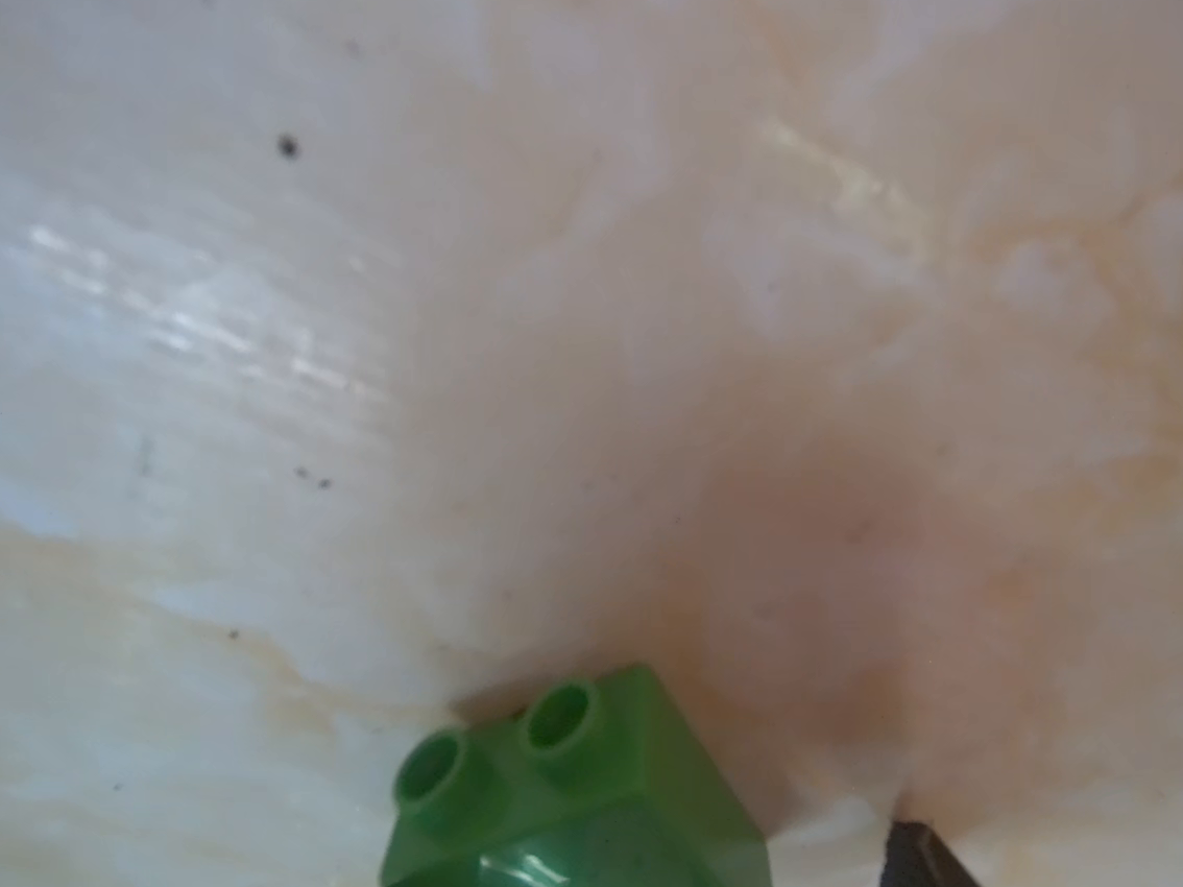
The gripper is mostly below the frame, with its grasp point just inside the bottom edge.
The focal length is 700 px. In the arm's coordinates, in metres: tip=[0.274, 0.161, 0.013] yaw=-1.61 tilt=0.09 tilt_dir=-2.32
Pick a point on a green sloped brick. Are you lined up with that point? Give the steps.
Green sloped brick: pixel (587, 843)
Where the gripper would land: (676, 871)
Offset right in the image ≈ -0.010 m
Offset up in the image ≈ 0.026 m
Image right, in the arm's axes = (cos(yaw), sin(yaw)) = (cos(-1.61), sin(-1.61)) = (-0.039, -0.999)
Image up, in the arm's axes = (-sin(yaw), cos(yaw)) = (0.999, -0.039)
Move = offset right * image right + offset up * image up = -0.010 * (-0.039, -0.999) + 0.026 * (0.999, -0.039) = (0.026, 0.009) m
New position = tip + move = (0.274, 0.161) + (0.026, 0.009) = (0.300, 0.170) m
Distance to move = sqrt(0.026^2 + 0.009^2) = 0.028 m
Lined up (within 0.02 m)? 0.028 >= 0.02, so no
